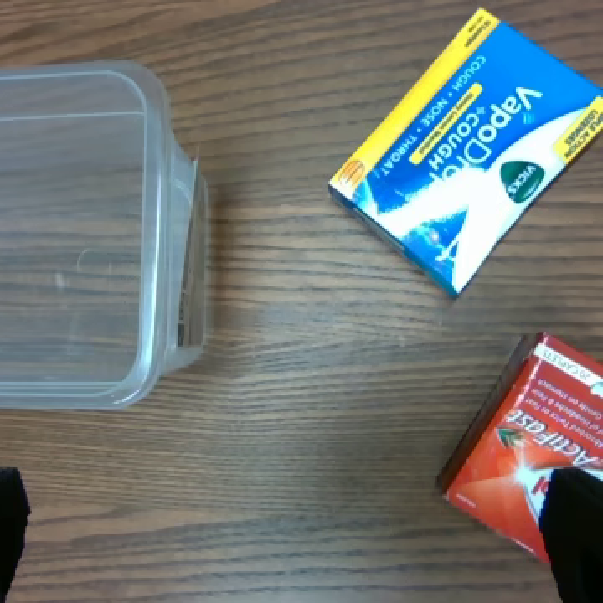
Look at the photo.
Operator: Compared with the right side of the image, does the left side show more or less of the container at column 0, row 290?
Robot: more
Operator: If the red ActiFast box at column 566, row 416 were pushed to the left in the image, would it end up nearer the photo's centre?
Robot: yes
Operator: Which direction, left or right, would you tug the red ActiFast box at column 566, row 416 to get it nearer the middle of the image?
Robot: left
